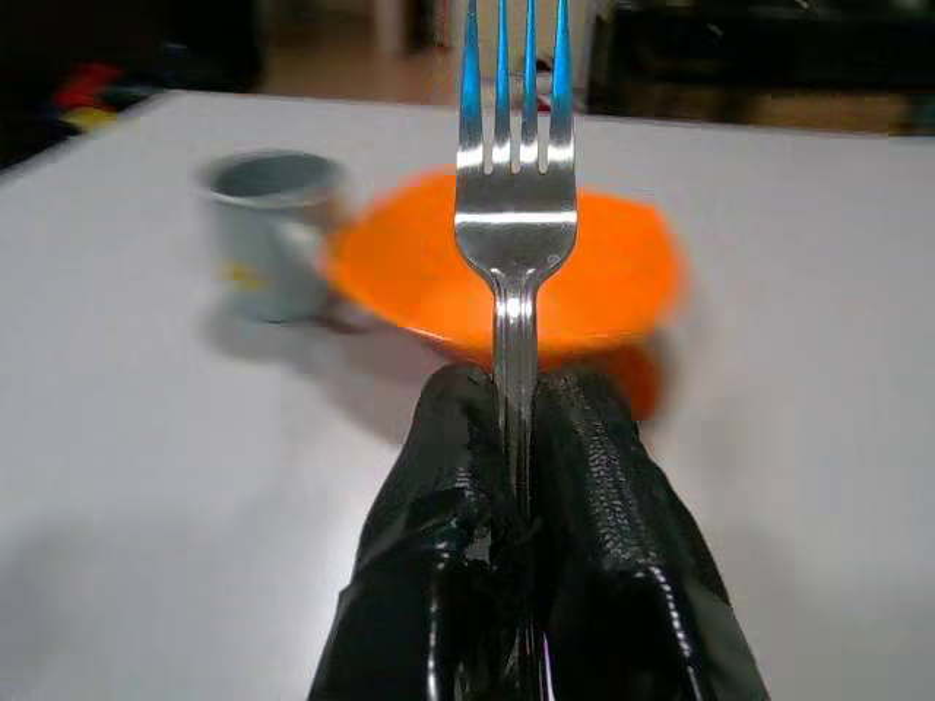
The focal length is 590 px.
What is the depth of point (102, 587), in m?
0.22
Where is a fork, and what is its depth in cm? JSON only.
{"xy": [514, 215], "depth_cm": 11.9}
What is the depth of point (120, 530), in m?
0.23
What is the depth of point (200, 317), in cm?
34.0
